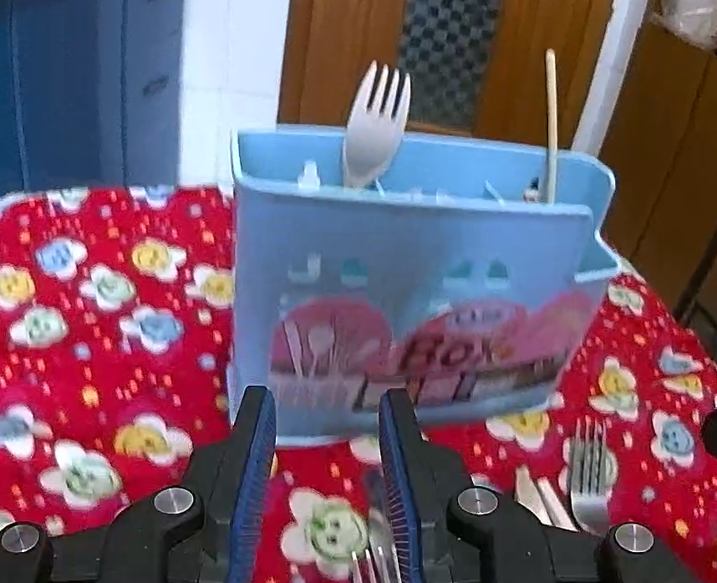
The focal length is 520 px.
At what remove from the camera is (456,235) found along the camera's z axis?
7.54 inches

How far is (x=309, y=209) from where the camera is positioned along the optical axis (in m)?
0.176

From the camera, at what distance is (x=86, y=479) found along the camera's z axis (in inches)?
8.06

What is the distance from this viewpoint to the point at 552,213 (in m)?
0.196

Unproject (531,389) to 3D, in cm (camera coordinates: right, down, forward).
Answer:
(9.8, 5.6, 27.7)

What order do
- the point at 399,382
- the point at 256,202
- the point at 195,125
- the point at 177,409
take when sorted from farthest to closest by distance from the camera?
the point at 195,125 → the point at 177,409 → the point at 399,382 → the point at 256,202

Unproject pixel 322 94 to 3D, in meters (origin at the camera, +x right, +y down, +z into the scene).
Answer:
(-0.096, -0.539, 1.340)

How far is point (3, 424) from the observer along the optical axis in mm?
215

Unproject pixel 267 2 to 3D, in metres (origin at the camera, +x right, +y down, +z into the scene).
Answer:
(-0.235, -0.769, 1.207)

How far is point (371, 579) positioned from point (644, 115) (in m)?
1.234

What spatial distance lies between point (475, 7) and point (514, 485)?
1.301m

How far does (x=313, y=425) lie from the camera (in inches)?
9.72

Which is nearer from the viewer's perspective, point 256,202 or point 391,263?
point 256,202

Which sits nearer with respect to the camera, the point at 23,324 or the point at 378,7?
the point at 23,324

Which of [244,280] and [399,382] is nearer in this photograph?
[244,280]

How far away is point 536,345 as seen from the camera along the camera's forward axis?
0.825ft

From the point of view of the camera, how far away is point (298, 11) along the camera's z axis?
1.199 meters

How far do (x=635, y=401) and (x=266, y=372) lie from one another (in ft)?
0.742

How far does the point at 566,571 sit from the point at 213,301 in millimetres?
293

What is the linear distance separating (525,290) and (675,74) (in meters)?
1.079

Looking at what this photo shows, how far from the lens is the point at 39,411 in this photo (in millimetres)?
232

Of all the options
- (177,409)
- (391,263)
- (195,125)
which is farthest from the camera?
(195,125)

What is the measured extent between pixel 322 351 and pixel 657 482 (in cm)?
21.1
